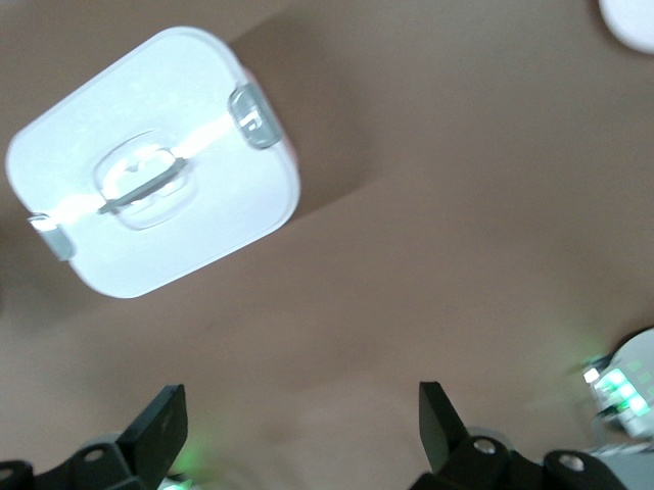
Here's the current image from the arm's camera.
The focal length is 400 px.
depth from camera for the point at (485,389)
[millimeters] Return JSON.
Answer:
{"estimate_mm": 697}
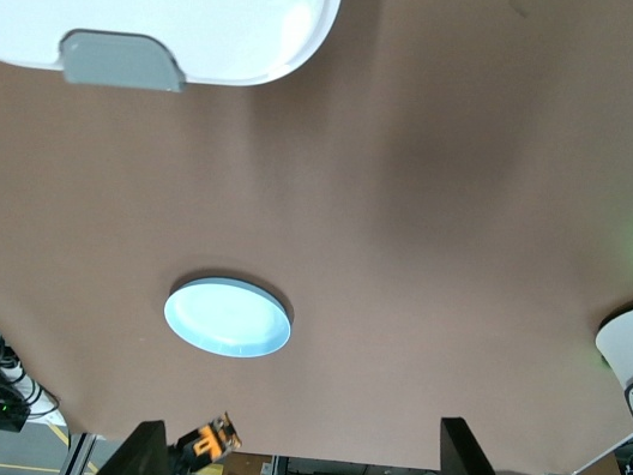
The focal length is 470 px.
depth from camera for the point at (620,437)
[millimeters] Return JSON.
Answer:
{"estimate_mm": 869}
